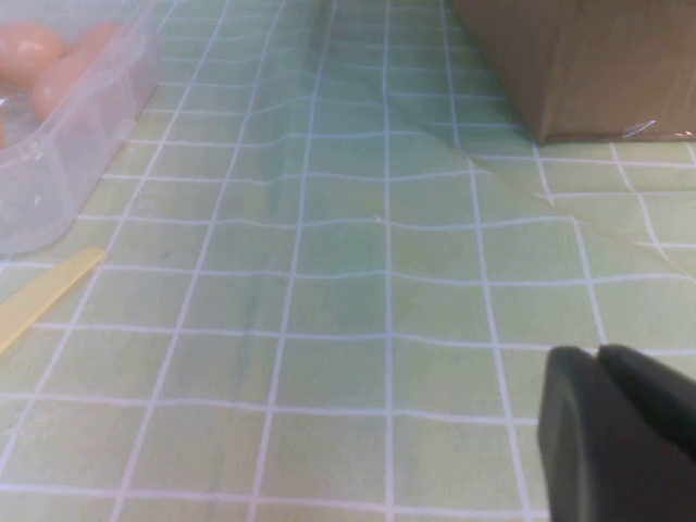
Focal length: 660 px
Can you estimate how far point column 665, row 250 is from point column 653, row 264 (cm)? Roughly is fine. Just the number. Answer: 2
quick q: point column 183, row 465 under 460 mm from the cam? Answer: Yes.
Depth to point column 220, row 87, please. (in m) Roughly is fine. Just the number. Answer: 0.46
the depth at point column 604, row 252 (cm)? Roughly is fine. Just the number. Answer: 33
